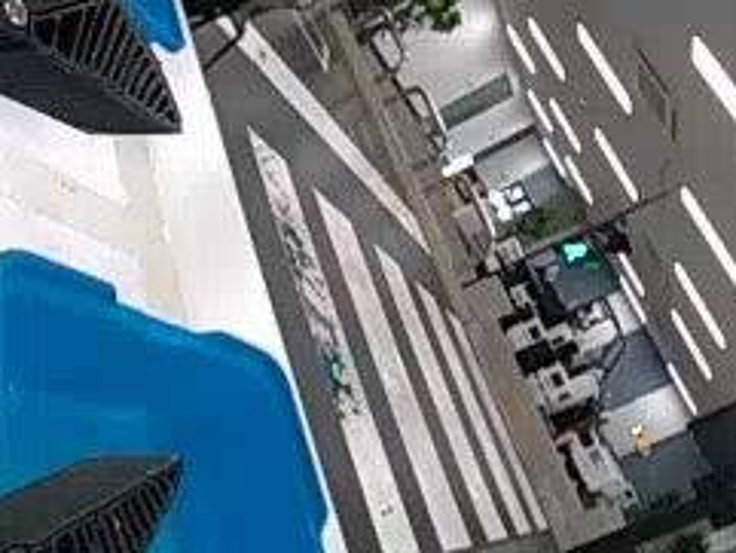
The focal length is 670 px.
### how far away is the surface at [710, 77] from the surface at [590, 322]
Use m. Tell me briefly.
approx 5.89 meters

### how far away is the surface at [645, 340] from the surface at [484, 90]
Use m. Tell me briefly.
approx 4.58 meters

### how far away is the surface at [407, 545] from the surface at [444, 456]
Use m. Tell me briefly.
approx 1.22 meters

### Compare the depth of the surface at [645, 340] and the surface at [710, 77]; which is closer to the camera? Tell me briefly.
The surface at [710, 77].

